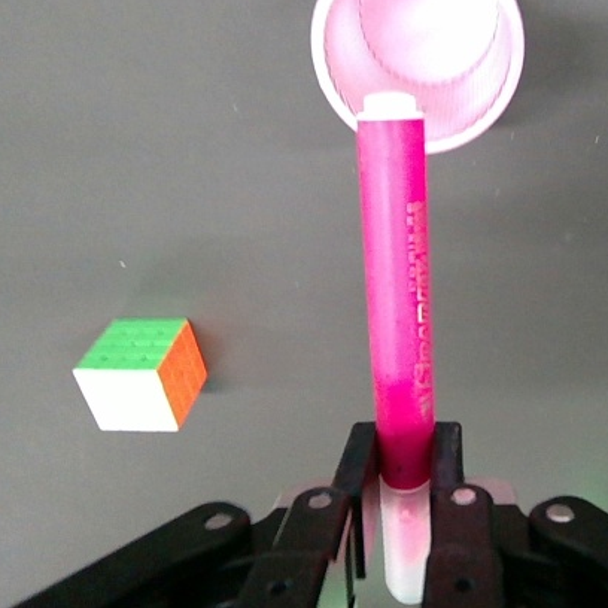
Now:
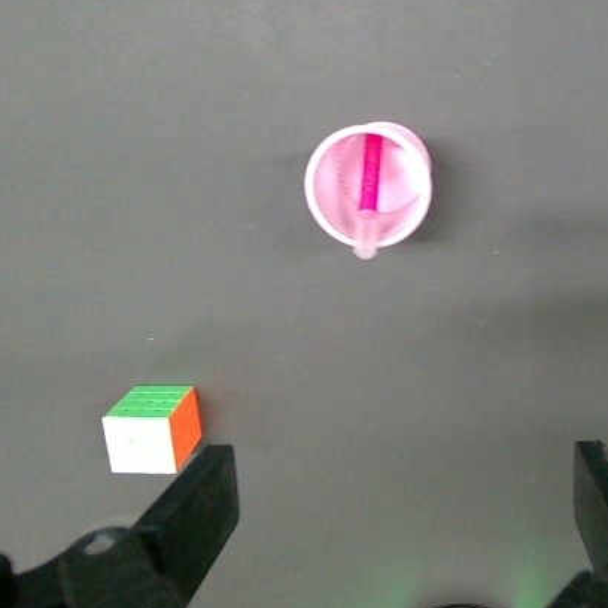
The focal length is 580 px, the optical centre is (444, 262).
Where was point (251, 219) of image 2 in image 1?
[234, 98]
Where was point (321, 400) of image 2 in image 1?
[352, 333]
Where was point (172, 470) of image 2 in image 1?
[173, 427]
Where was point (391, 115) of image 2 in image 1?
out of view
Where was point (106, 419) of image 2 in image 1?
[79, 372]
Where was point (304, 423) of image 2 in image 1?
[333, 359]
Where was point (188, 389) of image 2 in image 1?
[181, 325]
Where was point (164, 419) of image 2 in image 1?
[152, 371]
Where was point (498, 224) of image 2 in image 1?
[604, 97]
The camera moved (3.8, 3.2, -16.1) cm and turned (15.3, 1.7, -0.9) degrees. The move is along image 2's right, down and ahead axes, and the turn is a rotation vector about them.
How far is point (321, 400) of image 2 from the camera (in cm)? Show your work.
Match in image 1: (352, 333)
Lens distortion: small
With the camera's turn undone = (352, 333) rotated by (-15.3, -1.7, 0.9) degrees = (324, 499)
Disparity in y = 499 - 400 = 99 px
Pixels from centre = 499 - 262 = 237 px
Depth = (focal length · move down - pixels from centre · move ahead) / disparity = (580 · 3.2 - 237 · (-16.1)) / 99 = (1856 - (-3815.7)) / 99 = 5671.7 / 99 = 57.3 cm
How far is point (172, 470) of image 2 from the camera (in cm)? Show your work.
Match in image 1: (173, 427)
Lens distortion: small
With the camera's turn undone = (173, 427) rotated by (-15.3, -1.7, 0.9) degrees = (112, 612)
Disparity in y = 612 - 470 = 142 px
Pixels from centre = 612 - 262 = 350 px
Depth = (focal length · move down - pixels from centre · move ahead) / disparity = (580 · 3.2 - 350 · (-16.1)) / 142 = (1856 - (-5635)) / 142 = 7491 / 142 = 52.8 cm
